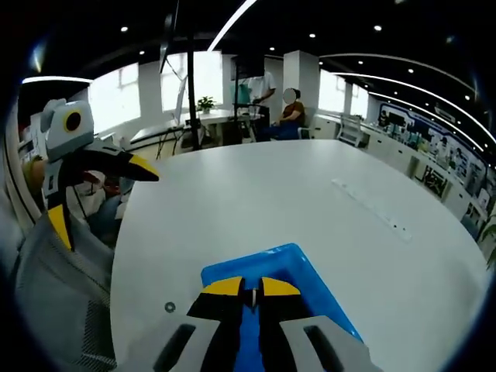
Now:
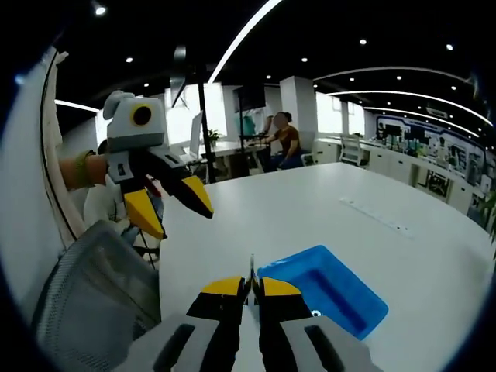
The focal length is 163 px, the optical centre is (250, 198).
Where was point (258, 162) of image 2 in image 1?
[251, 131]
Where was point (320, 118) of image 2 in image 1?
[322, 95]
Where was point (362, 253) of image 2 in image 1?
[349, 255]
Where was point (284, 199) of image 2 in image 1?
[267, 174]
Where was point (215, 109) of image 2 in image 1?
[213, 77]
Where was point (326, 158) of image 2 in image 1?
[323, 135]
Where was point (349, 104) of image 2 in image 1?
[354, 86]
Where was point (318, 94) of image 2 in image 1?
[322, 71]
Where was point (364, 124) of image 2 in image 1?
[367, 108]
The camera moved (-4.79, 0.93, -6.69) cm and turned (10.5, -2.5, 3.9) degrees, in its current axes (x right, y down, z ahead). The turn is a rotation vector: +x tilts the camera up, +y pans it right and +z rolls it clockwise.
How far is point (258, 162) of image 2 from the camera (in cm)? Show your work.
Match in image 1: (251, 131)
Lens distortion: small
Without the rotation = (251, 131) rotated by (-10.5, 2.5, -3.9) degrees = (255, 164)
Disparity in x = 255 - 258 = -3 px, too small to triangulate
Estimated depth ~ 238.2 cm
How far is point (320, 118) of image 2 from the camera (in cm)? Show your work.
Match in image 1: (322, 95)
Lens distortion: too large to triangulate
Estimated depth ~ 436.3 cm
